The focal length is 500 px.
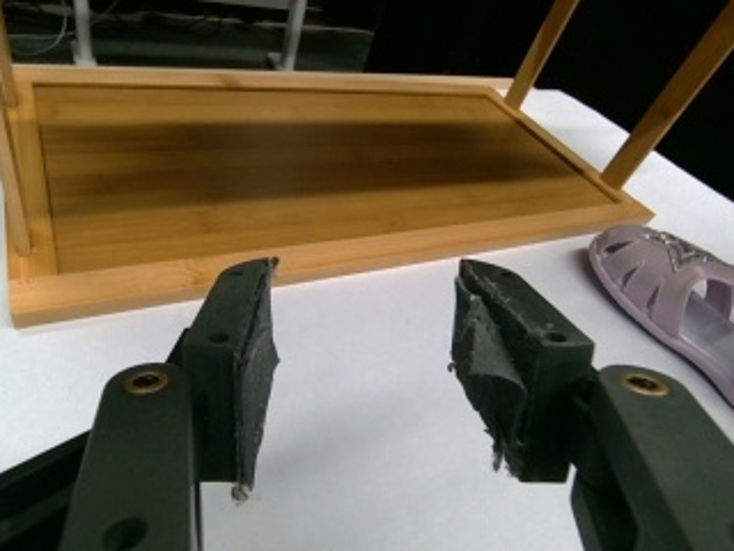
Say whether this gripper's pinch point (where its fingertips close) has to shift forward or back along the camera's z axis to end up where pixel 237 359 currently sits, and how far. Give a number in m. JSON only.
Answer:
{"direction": "back", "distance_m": 0.041}

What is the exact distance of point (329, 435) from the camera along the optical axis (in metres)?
0.210

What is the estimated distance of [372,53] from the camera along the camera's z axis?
197.4cm

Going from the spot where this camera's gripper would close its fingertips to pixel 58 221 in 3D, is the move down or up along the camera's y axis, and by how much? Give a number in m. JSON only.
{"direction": "up", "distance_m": 0.035}

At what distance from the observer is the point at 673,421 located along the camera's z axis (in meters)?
0.066

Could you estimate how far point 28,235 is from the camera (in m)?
0.215

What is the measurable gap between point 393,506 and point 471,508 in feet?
0.111

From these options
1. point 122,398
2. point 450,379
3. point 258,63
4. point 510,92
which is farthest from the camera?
point 258,63

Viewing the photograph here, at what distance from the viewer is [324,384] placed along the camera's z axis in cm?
22.7

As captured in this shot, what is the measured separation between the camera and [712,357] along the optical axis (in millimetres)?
310

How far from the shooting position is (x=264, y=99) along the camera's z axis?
393mm

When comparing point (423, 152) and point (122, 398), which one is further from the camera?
point (423, 152)

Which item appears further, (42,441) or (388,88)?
(388,88)

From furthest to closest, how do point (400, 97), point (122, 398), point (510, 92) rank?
1. point (510, 92)
2. point (400, 97)
3. point (122, 398)

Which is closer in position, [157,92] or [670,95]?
[157,92]

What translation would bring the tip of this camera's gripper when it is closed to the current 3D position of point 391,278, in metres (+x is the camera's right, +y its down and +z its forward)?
(0.014, -0.006, 0.179)

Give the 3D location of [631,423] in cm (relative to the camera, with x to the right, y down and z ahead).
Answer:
(3.3, 1.9, 6.5)

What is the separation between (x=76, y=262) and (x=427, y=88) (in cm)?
38.4

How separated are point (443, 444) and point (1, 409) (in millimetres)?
179

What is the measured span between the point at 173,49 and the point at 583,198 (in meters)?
1.830

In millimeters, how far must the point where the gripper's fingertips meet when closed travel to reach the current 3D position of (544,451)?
47

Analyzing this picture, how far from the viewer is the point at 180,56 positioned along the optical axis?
1.786 meters

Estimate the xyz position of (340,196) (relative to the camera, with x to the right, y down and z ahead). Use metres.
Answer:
(-0.018, -0.052, 0.329)

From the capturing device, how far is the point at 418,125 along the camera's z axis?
441mm

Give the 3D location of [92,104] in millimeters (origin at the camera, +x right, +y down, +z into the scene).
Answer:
(-186, -116, 321)

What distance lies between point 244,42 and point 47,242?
208.0 cm

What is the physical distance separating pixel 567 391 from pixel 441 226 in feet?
0.869
